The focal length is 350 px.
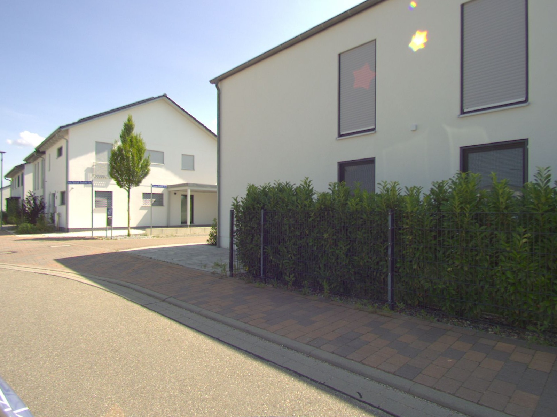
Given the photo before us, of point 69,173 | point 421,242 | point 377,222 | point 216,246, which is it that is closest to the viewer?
point 421,242

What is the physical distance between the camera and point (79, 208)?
20791mm

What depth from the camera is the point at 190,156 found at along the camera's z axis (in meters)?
26.0

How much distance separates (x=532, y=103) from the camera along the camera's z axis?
5.93 m

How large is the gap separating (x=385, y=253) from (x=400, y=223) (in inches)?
19.2

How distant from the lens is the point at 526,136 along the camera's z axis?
5952mm

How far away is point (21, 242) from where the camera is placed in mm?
15831

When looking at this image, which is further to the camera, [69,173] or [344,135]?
[69,173]

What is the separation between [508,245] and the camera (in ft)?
13.1

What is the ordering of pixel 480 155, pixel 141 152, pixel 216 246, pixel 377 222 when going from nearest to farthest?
pixel 377 222
pixel 480 155
pixel 216 246
pixel 141 152

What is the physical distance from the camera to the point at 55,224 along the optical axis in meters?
23.3

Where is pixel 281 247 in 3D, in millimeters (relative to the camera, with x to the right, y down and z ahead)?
(52, 687, 6206)

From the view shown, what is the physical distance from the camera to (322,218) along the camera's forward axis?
561cm

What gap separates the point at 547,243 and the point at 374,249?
195 cm

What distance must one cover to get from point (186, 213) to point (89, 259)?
12334 millimetres

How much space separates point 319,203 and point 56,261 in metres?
8.32

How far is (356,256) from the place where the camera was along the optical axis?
207 inches

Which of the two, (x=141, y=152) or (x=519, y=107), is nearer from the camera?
(x=519, y=107)

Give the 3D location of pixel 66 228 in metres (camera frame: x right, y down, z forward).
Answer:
(-12.74, 1.17, 20.53)

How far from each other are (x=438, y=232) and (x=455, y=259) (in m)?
0.39

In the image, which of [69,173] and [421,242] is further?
[69,173]

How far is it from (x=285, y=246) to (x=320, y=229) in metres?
0.86

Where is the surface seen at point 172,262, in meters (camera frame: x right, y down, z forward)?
(-2.85, 1.41, 9.31)
